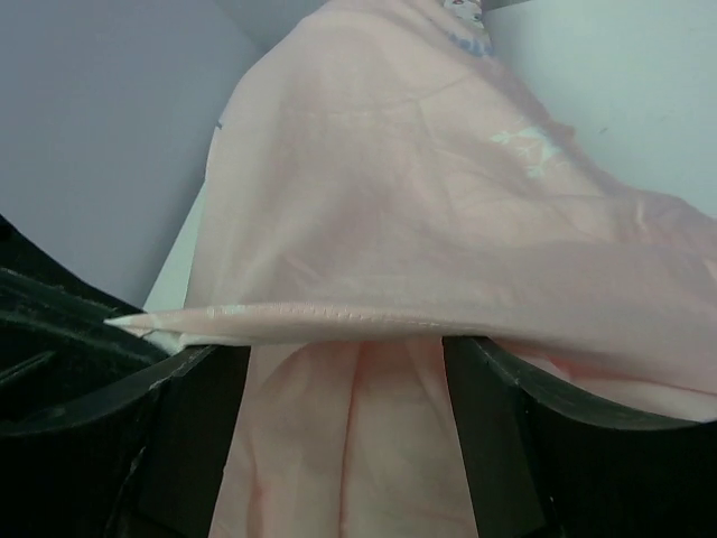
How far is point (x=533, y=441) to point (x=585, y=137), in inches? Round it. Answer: about 16 inches
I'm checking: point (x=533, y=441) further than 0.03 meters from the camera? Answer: yes
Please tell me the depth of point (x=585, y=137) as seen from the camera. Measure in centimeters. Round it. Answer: about 40 centimeters
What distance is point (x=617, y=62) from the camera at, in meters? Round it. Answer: about 0.41 meters
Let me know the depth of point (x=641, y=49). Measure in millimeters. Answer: about 403 millimeters
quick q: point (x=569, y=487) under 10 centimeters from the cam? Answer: yes
